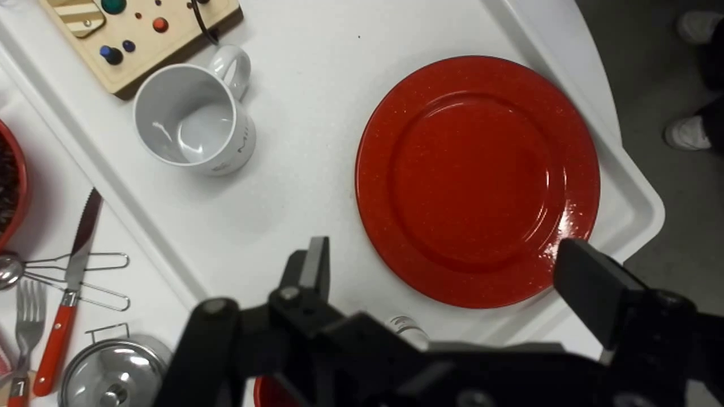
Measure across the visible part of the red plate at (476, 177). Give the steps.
Actual span ≈ 26.1 cm
Edge pixels: (400, 277), (551, 83)
Apparent span = √((551 − 400)² + (277 − 83)²) = 246 px
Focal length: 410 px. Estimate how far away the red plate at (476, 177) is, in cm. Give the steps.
Depth = focal length × actual span / apparent span = 410 × 26.1 / 246 = 43.5 cm
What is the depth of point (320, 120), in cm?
44.6
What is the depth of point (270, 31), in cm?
44.6
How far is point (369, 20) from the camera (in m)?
0.455
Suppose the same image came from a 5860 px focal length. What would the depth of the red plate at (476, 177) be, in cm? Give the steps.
Depth = focal length × actual span / apparent span = 5860 × 26.1 / 246 = 621.7 cm
